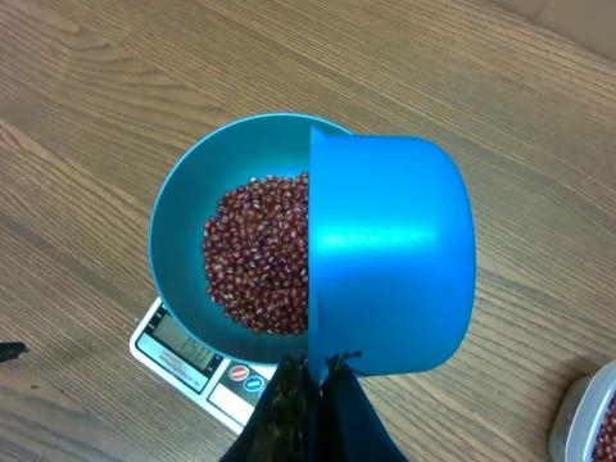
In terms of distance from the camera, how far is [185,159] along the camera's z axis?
0.282m

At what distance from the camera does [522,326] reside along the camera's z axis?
34.3 cm

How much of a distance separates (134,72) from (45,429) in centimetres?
32.8

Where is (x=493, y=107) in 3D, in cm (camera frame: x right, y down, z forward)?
(18.0, -12.0, 39.5)

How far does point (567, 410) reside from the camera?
30.2cm

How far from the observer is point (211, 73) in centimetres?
41.6

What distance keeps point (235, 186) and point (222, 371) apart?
0.145m

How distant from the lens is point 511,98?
0.397 m

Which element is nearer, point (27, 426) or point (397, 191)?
point (397, 191)

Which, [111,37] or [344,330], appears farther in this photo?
[111,37]

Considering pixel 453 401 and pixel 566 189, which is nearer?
pixel 453 401

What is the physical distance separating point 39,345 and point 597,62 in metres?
0.584

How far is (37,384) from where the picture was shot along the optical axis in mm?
348

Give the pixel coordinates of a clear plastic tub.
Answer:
[579, 417]

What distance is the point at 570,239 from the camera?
0.359 meters

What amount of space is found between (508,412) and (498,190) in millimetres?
189

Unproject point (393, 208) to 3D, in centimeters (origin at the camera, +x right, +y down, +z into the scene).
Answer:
(1.8, -0.5, 8.6)

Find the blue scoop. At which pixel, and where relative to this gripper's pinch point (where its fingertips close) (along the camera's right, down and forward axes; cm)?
(386, 250), offset (1.2, -3.0, -1.1)

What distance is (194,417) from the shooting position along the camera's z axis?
13.26 inches
